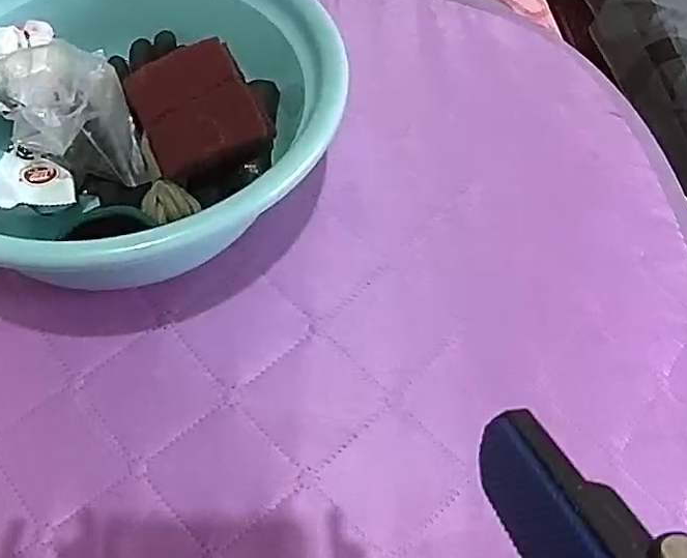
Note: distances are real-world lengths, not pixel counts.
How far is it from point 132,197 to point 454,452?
8.95 inches

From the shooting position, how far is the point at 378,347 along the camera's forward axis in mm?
344

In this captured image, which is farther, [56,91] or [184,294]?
[184,294]

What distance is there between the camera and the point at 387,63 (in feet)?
1.544

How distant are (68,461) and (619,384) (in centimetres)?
30.4

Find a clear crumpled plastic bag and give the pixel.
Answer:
[58, 105]

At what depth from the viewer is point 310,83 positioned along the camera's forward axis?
1.130 feet

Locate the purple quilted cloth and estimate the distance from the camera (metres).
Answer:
(338, 363), 0.337 metres

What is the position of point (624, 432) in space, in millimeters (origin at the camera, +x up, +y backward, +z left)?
(-87, -330, -161)

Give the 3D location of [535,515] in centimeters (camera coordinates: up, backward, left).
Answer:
(-4.0, -10.0, -3.4)

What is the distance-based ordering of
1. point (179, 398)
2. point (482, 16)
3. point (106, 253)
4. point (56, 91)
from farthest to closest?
point (482, 16), point (179, 398), point (56, 91), point (106, 253)

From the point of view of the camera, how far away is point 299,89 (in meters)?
0.357

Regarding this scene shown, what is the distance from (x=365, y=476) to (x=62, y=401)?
160 mm

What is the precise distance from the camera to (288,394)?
32.4 centimetres

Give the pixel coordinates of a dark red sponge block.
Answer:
[198, 105]

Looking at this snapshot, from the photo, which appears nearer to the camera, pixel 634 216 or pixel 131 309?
pixel 131 309

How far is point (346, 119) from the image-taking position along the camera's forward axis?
1.419 ft

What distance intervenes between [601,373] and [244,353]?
0.205 metres

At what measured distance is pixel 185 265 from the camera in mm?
328

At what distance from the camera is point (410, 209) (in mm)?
396
